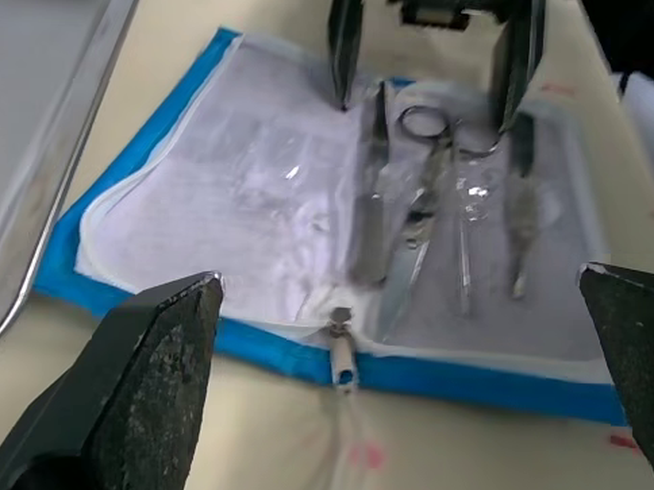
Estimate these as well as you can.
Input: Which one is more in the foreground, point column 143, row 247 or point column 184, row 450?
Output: Point column 184, row 450
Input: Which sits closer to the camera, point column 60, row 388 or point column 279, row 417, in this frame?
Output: Point column 60, row 388
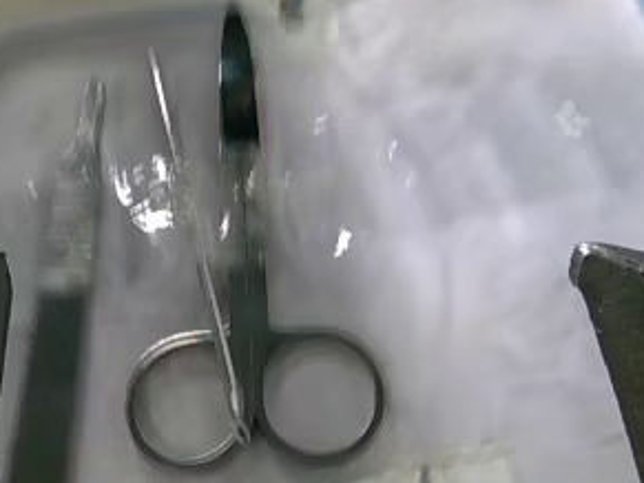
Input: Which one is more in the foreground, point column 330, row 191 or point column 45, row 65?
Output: Point column 330, row 191
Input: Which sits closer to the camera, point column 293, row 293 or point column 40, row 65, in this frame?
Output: Point column 293, row 293
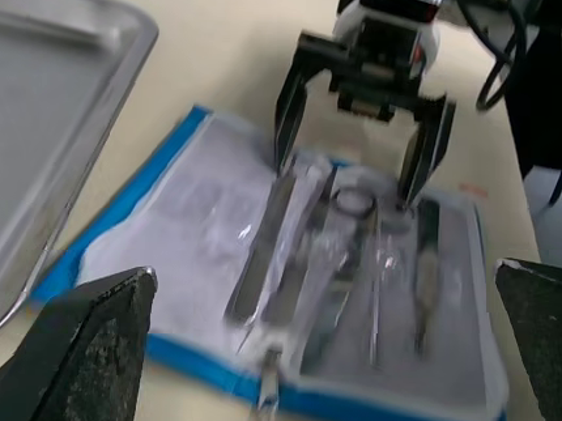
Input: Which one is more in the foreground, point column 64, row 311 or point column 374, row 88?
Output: Point column 64, row 311
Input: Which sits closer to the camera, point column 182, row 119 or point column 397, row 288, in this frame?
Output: Point column 397, row 288
